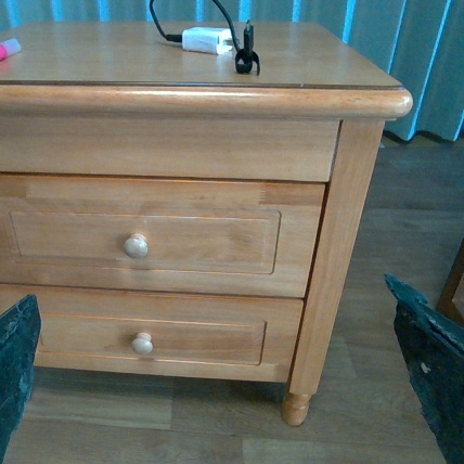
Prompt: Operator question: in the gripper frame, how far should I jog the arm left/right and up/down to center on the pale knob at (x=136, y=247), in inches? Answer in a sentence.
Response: To line the gripper up with the pale knob at (x=136, y=247) in its own frame, it should move 2 inches to the left and 7 inches down.

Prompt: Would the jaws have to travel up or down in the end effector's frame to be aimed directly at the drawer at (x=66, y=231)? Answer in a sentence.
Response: To aim directly at the drawer at (x=66, y=231), the end effector must shift, in its own frame, down.

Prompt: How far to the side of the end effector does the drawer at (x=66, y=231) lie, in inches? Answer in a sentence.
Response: Compared with the fingertips, the drawer at (x=66, y=231) sits off to the side by 5 inches to the left.

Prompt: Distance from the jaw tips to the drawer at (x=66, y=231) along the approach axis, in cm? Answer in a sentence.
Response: In the gripper's forward direction, the gap from the tips to the drawer at (x=66, y=231) measures 31 centimeters.

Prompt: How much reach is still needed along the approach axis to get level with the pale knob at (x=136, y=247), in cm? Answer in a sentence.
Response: Along the tool axis, the pale knob at (x=136, y=247) sits beyond the tool tip by 29 centimeters.

